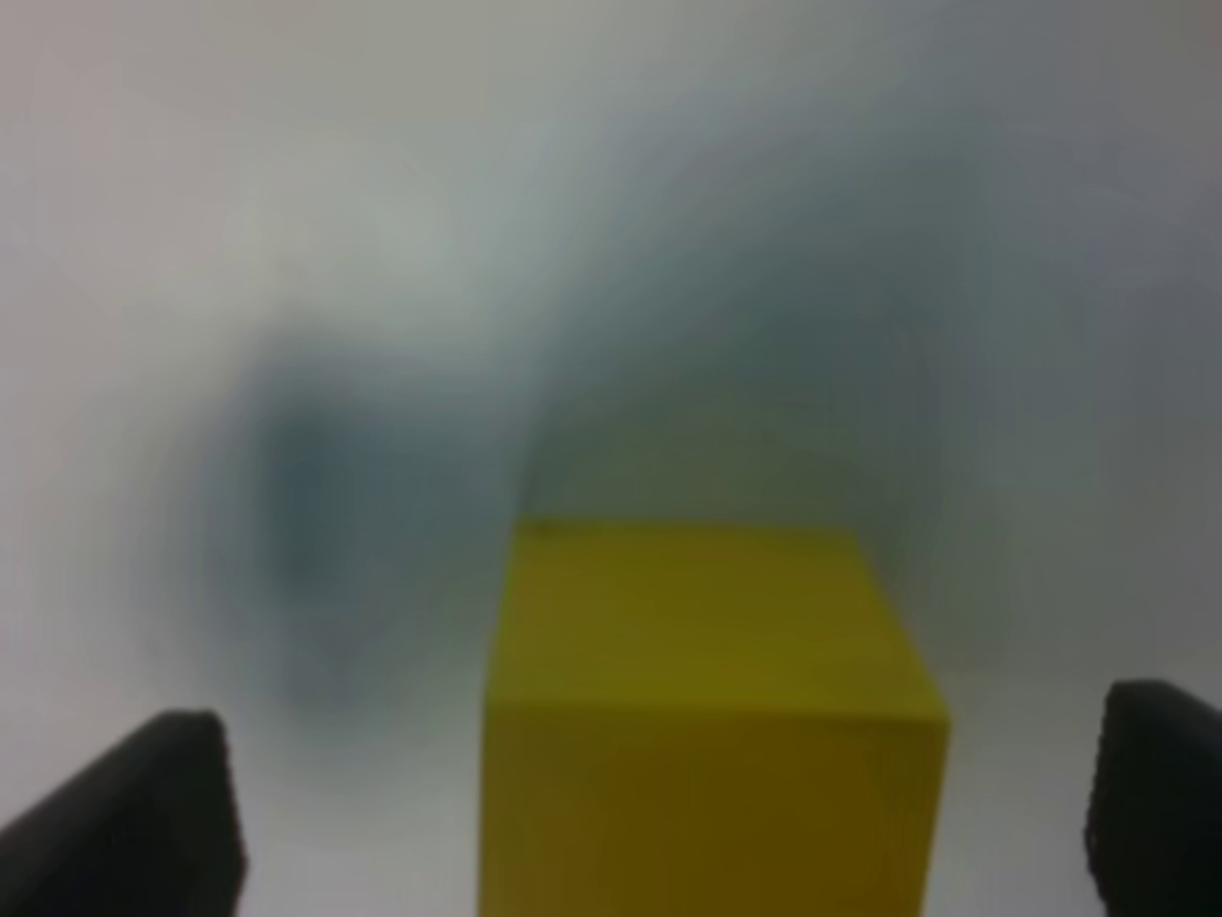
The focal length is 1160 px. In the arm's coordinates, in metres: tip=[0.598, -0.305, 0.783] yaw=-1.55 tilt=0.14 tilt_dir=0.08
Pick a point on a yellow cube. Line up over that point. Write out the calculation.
Yellow cube: at (709, 726)
Spot straight below the gripper: (639, 749)
Offset right in the image: about 0.004 m
Offset up in the image: about 0.012 m
Image right, in the arm's axes = (cos(yaw), sin(yaw)) = (cos(-1.55), sin(-1.55)) = (0.021, -1.000)
Image up, in the arm's axes = (-sin(yaw), cos(yaw)) = (1.000, 0.021)
Move = offset right * image right + offset up * image up = 0.004 * (0.021, -1.000) + 0.012 * (1.000, 0.021) = (0.012, -0.004) m
Goal = tip + move = (0.598, -0.305) + (0.012, -0.004) = (0.610, -0.309) m
Distance to move = sqrt(0.012^2 + (-0.004)^2) = 0.013 m
Lined up before the move (within 0.02 m)? 0.013 < 0.02, so yes
